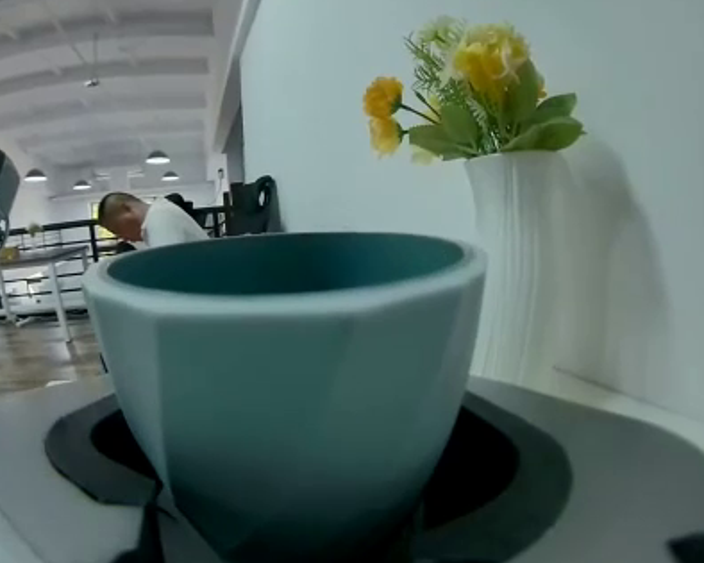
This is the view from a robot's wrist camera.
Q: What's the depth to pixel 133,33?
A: Maybe 1.71 m.
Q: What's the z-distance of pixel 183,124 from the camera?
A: Approximately 3.48 m.
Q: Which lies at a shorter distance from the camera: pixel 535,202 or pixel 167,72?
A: Pixel 535,202.
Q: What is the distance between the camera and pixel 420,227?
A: Roughly 0.46 m.
